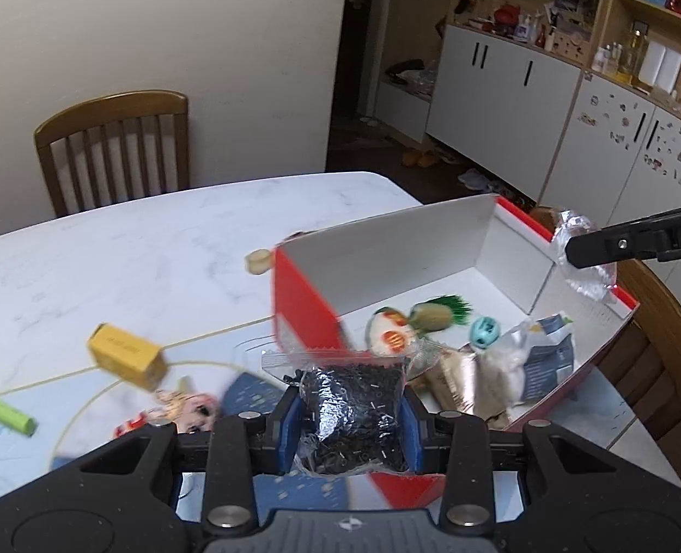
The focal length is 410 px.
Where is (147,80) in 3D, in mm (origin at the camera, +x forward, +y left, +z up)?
(989, 557, 571)

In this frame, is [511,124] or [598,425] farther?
[511,124]

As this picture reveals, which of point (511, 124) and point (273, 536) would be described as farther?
point (511, 124)

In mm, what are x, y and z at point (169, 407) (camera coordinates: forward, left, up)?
(281, 131, -99)

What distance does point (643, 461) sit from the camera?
298 mm

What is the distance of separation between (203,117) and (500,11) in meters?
2.065

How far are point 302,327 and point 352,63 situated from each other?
3.063 metres

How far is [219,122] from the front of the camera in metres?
1.193

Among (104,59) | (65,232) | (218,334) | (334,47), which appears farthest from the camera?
(334,47)

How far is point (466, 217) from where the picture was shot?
17.30 inches

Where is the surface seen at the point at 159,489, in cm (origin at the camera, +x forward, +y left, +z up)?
(6.8, 3.6, -4.2)

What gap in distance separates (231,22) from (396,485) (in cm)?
121.9

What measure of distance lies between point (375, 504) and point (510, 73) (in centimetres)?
226.5

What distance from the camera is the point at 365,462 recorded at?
123 millimetres

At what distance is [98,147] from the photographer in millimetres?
984

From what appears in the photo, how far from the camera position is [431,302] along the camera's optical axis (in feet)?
1.433

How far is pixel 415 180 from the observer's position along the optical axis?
2.456 meters

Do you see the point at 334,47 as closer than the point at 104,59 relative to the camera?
No

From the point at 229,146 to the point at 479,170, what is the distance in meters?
1.744

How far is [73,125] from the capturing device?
2.849 feet

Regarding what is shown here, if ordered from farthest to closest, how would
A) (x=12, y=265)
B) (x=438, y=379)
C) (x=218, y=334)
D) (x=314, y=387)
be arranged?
1. (x=12, y=265)
2. (x=218, y=334)
3. (x=438, y=379)
4. (x=314, y=387)

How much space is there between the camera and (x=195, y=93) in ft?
3.588
